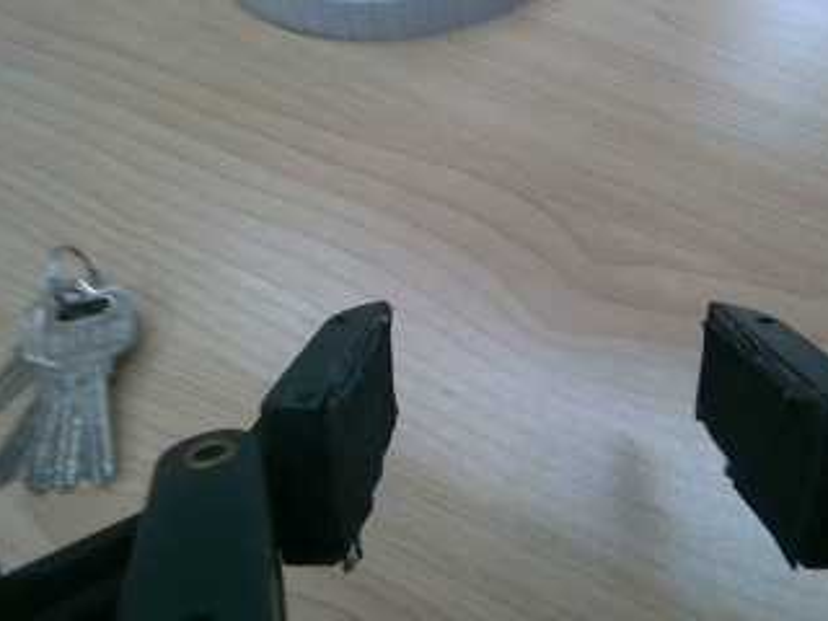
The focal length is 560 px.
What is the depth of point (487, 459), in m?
0.139
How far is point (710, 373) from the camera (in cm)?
9.8
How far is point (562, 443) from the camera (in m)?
0.140
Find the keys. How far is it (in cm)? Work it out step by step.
Location: (60, 376)
Endpoints: (15, 477), (125, 293)
Size in the image = √((125 − 15)² + (477 − 293)²) = 214 px
True size ≈ 5.3 cm
Depth = focal length × true size ÷ size in the image = 560 × 5.3 ÷ 214 = 13.9 cm
